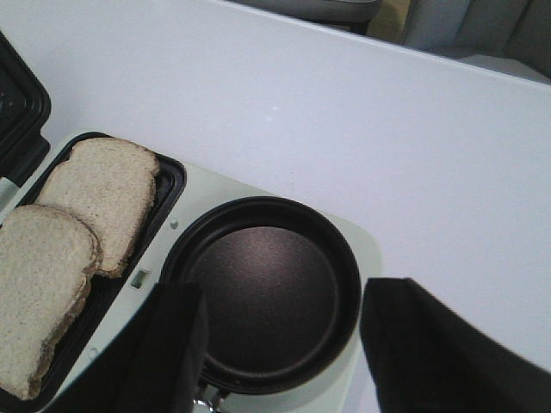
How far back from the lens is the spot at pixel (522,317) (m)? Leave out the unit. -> 0.405
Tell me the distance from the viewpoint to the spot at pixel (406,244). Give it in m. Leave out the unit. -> 0.441
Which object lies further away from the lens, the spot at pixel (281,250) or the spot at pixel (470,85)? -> spot at pixel (470,85)
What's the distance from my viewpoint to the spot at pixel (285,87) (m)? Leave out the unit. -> 0.548
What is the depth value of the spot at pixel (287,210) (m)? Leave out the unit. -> 0.376
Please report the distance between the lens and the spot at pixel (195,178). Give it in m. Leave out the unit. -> 0.411
